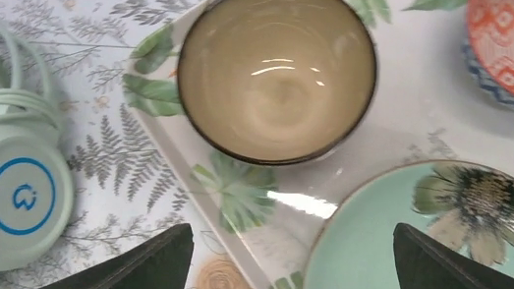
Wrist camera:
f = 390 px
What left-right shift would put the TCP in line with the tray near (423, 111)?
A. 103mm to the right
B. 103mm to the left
A. 103mm to the right
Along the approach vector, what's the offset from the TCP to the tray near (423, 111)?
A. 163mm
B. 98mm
A. 163mm
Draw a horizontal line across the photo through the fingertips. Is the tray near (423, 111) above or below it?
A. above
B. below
A. above
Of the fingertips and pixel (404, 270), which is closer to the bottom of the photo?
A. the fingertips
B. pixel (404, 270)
B. pixel (404, 270)
